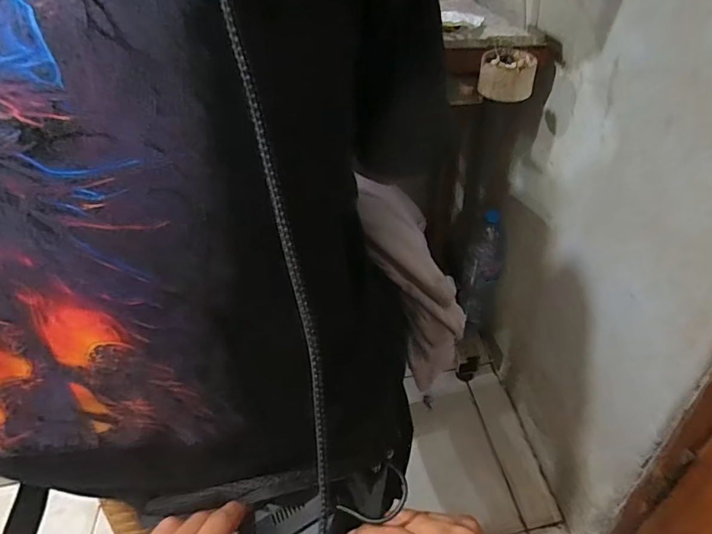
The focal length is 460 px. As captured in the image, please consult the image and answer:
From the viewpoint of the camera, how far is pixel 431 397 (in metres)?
1.072

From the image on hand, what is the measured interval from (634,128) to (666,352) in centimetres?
27.8

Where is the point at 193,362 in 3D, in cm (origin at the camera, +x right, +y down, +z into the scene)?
(-8.3, 4.9, 25.1)

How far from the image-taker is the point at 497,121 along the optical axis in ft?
3.277

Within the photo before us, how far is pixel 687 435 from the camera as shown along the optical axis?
51.1cm

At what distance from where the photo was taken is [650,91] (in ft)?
1.690

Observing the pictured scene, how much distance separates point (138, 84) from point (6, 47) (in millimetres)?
45

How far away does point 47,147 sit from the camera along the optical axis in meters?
0.196

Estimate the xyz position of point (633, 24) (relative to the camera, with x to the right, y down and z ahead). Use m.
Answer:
(0.346, -0.302, 0.544)

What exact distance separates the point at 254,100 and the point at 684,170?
0.479 metres

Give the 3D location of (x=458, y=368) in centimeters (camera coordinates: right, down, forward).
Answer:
(25.4, 24.7, 111.4)

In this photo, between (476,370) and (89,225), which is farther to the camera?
(476,370)

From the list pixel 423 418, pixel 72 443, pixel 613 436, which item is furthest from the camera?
pixel 423 418

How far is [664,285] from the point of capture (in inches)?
19.81

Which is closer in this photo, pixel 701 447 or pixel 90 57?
pixel 90 57

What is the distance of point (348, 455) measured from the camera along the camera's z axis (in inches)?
16.16

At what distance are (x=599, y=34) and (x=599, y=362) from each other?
18.66 inches

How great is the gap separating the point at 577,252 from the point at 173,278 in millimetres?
646

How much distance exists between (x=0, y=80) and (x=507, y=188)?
0.919m

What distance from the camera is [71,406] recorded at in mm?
268

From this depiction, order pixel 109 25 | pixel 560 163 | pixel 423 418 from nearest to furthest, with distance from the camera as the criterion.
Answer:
pixel 109 25
pixel 560 163
pixel 423 418

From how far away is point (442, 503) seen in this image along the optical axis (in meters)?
0.863

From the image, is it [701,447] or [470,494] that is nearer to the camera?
[701,447]
